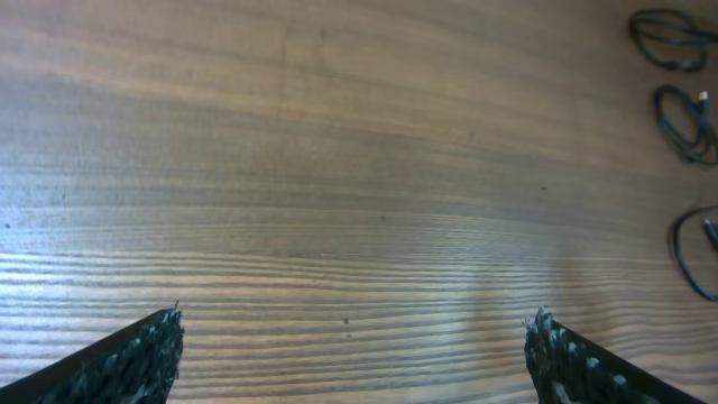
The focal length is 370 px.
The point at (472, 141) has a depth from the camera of 384 mm.
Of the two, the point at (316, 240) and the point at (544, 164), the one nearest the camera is the point at (316, 240).
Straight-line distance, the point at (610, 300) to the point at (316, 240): 328 mm.
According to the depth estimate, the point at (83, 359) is 64 mm from the camera.
